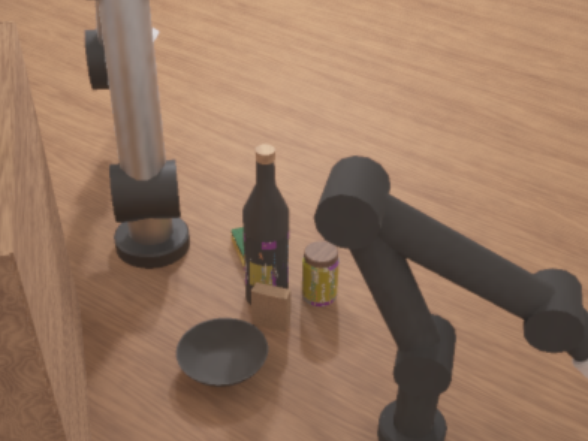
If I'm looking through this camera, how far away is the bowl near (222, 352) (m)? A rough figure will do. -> 1.3 m.
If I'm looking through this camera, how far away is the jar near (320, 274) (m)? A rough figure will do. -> 1.3 m.
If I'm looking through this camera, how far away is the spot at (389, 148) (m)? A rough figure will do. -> 1.8 m.
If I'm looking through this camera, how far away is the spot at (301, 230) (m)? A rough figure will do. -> 1.5 m.
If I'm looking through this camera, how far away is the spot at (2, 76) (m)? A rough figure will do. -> 0.9 m.
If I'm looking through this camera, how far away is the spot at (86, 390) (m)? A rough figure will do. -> 1.2 m.
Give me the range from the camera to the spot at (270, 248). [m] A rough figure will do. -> 1.3 m.
